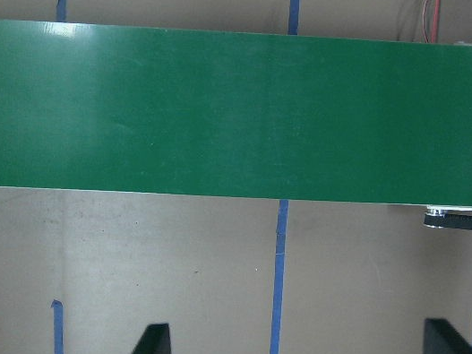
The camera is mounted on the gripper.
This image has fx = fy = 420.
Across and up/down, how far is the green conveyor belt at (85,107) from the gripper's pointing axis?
Left: 17.2 cm / up: 9.8 cm
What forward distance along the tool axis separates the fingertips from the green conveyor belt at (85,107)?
22.6 cm
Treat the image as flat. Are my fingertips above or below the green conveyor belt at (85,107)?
Below
